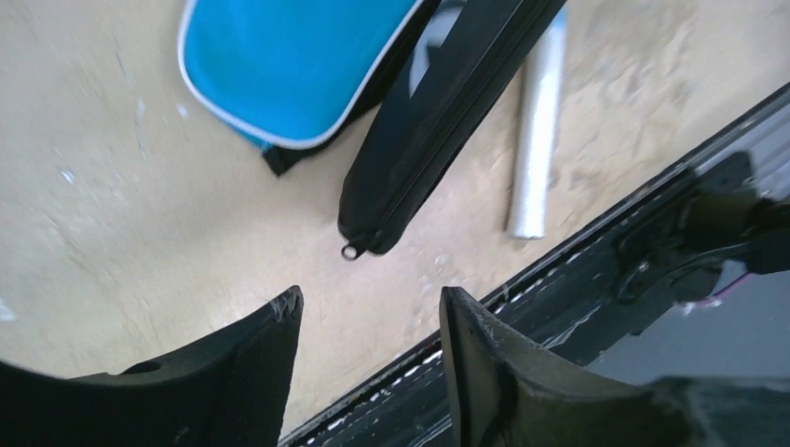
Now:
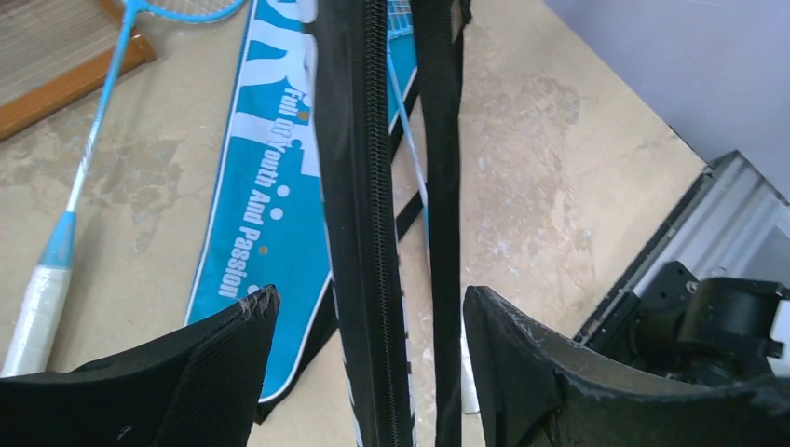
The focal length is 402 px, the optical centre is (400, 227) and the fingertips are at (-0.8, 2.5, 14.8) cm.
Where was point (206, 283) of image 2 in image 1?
out of view
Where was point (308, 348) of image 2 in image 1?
[362, 98]
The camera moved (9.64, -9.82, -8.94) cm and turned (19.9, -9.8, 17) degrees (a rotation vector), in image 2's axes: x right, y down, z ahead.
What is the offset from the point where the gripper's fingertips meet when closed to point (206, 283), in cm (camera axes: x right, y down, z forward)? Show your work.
Match in image 1: out of view, so can't triangulate
Depth by eye ≈ 35.8 cm
Right of the camera ≈ -17.5 cm
Down from the camera ≈ 5.0 cm
From the fingertips = (right, down, depth) − fingertips = (-17.5, 5.0, 35.8) − (-0.8, 2.5, 14.8) = (-16.7, 2.5, 21.0) cm
If I closed now, would that point be between the fingertips? no
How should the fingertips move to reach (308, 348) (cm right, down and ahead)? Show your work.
Match in image 1: (362, 98)
Lens distortion: small
Without the rotation = (362, 98) rotated by (-19.9, 9.8, -17) degrees = (417, 246)
Shift in x = 417 − 308 = 109 px
Pixels from centre = 417 − 400 = 17 px
Depth = (focal length × move right − pixels from centre × move ahead) / shift = (402 × 9.64 − 17 × (-8.94)) / 109 = (3875.28 − (-151.98)) / 109 = 4027.26 / 109 = 36.9 cm
Right of the camera = (x − centre x) × depth / focal length = (308 − 400) × 36.9 / 402 = -8.4 cm
Down from the camera = (y − centre y) × depth / focal length = (348 − 227) × 36.9 / 402 = 11.1 cm
From the fingertips = (right, down, depth) − fingertips = (-8.4, 11.1, 36.9) − (-0.8, 2.5, 14.8) = (-7.6, 8.6, 22.1) cm
If I closed now, would that point be between the fingertips? no
